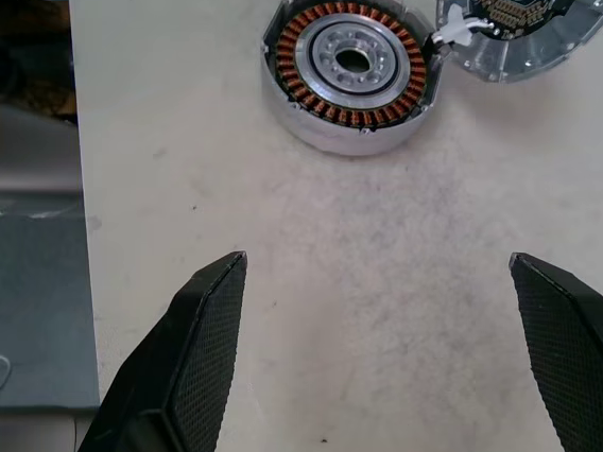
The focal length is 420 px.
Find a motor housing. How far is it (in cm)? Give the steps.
Pixel: (352, 64)
Endpoints: (269, 27), (430, 108)
Span in the image = sqrt((430 - 269)**2 + (108 - 27)**2) = 180 px
True span ~ 8.7 cm
Depth = focal length * true span / span in the image = 420 * 8.7 / 180 = 20.3 cm
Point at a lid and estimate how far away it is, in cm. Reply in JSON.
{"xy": [537, 1], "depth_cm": 17.5}
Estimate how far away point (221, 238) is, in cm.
18.1
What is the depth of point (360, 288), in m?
0.182
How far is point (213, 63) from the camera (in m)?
0.214
